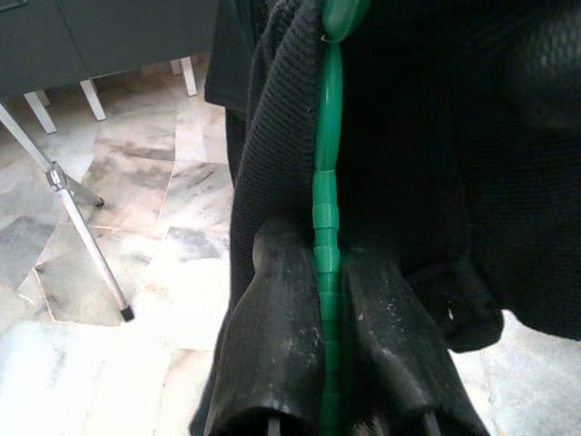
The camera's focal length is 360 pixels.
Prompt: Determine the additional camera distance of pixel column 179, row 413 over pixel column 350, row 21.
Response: roughly 27.3 inches

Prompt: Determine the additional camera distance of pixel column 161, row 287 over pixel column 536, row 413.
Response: roughly 7.6 inches

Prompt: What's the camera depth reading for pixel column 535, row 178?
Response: roughly 3.2 inches

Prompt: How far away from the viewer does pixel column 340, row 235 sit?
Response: roughly 3.2 inches

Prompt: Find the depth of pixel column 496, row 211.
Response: roughly 3.6 inches

